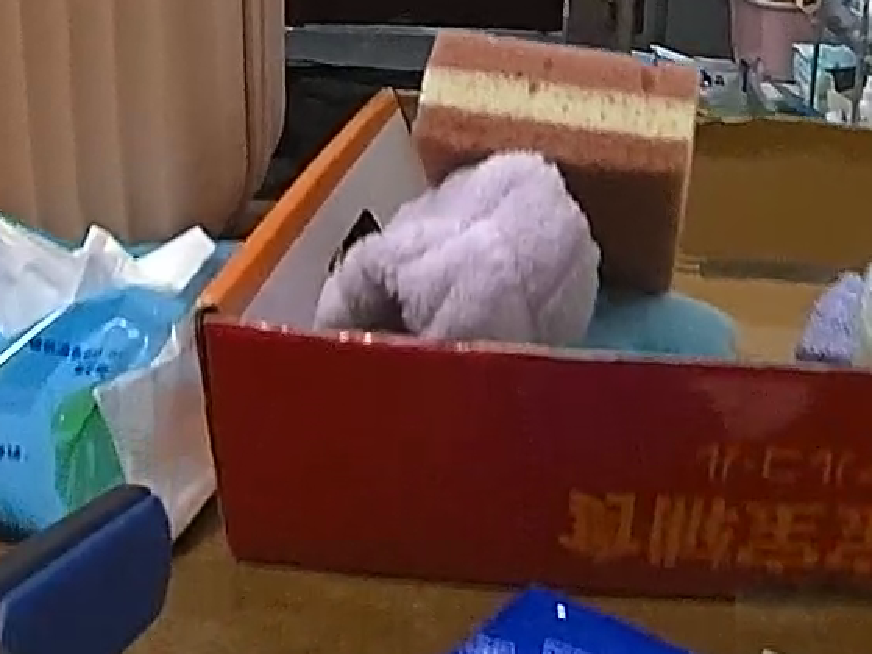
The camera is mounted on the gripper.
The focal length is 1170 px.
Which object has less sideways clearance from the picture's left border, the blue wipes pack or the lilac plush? the blue wipes pack
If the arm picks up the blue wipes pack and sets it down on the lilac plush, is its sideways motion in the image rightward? yes
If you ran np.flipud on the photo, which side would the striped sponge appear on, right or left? right
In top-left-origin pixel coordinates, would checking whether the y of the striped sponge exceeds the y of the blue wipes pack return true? no
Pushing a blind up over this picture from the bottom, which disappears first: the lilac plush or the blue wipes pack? the blue wipes pack
